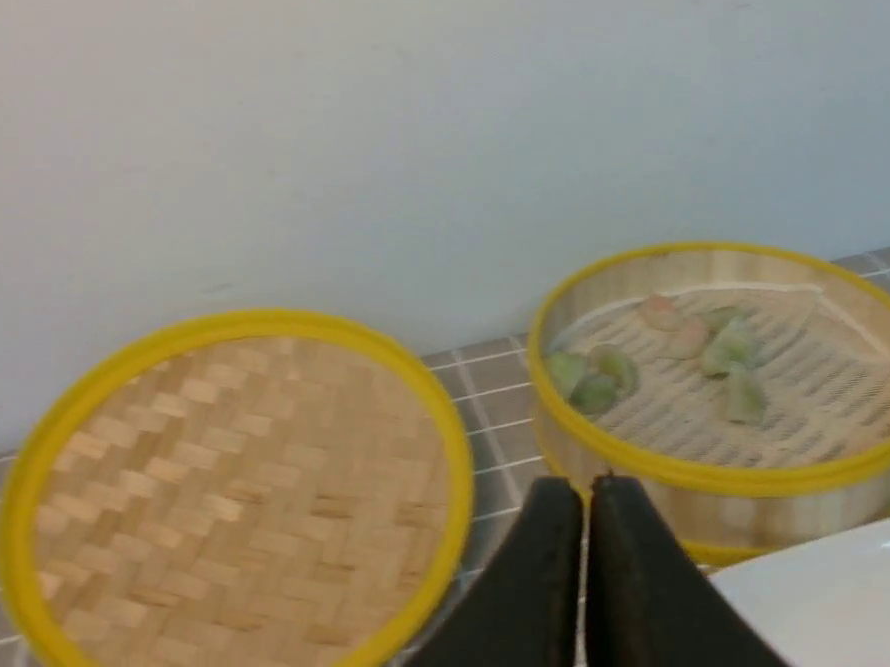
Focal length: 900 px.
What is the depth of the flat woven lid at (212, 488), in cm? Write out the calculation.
Actual size ≈ 26.4 cm
Edge pixels: (6, 488), (473, 488)
Size in the image = 473 - 6 = 467 px
Depth = focal length · actual size / size in the image = 900 · 26.4 / 467 = 50.9 cm
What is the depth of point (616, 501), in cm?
10.5
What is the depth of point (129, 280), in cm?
60.0
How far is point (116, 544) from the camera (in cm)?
51.7
